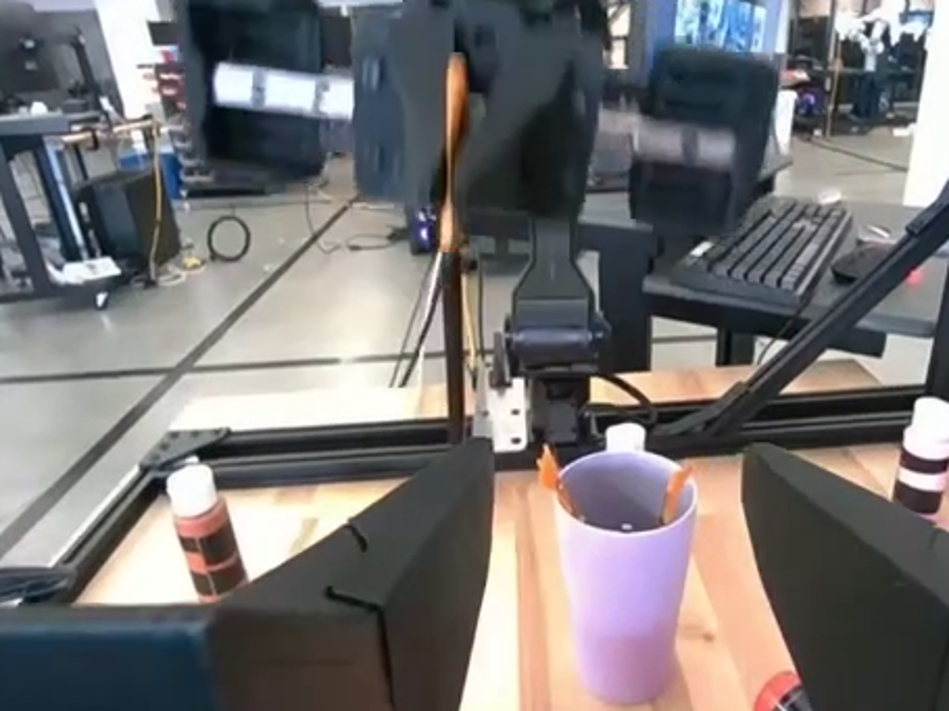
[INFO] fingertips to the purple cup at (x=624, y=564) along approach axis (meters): 0.191
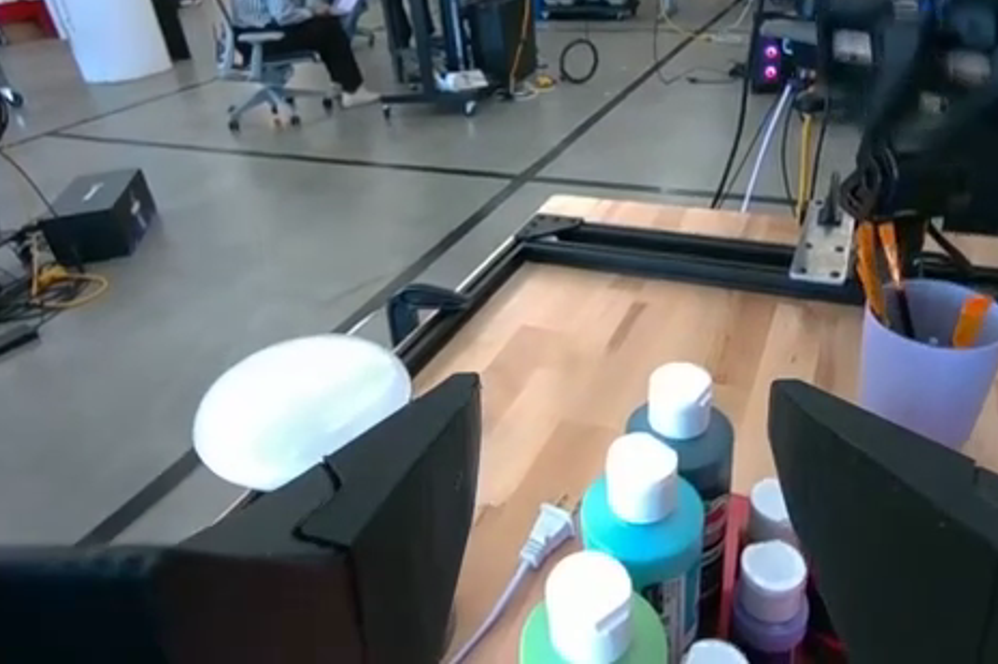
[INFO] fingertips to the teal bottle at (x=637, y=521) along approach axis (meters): 0.120
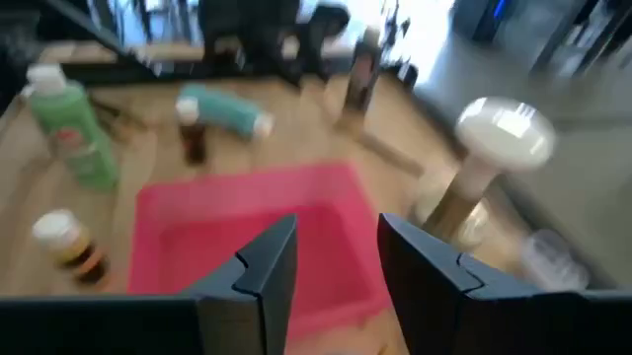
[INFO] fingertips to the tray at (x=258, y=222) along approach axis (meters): 0.274
